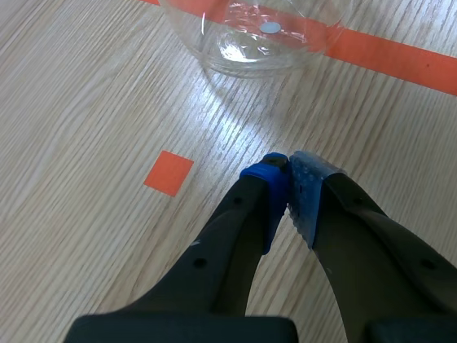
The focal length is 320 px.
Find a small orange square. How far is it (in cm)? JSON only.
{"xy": [168, 172], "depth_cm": 15.9}
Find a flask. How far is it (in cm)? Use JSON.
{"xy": [252, 18], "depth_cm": 18.3}
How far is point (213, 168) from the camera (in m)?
0.155
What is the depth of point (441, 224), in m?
0.125
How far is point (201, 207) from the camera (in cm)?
14.9
